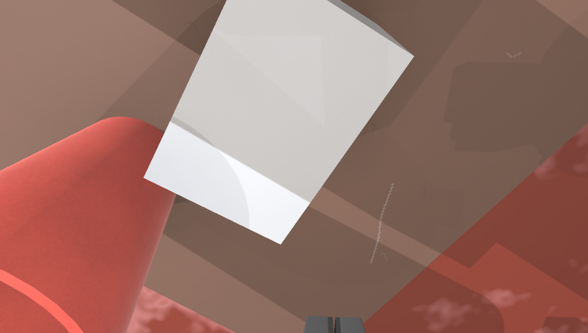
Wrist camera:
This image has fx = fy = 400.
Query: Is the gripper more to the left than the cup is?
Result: No
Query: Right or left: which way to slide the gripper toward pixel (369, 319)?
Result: Right
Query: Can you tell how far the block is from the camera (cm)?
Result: 10.6 centimeters
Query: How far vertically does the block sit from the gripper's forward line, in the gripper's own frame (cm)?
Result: Up by 5.5 centimeters
